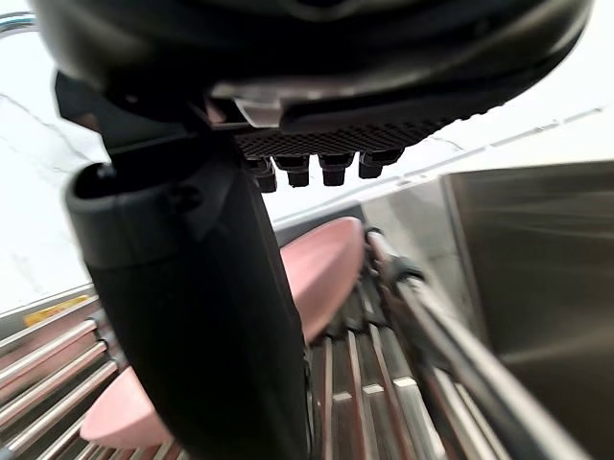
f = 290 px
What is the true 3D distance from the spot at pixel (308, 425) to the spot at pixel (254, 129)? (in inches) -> 2.8
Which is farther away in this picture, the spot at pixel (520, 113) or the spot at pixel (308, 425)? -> spot at pixel (520, 113)
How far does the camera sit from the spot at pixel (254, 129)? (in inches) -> 2.5
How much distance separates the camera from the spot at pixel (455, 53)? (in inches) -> 1.8
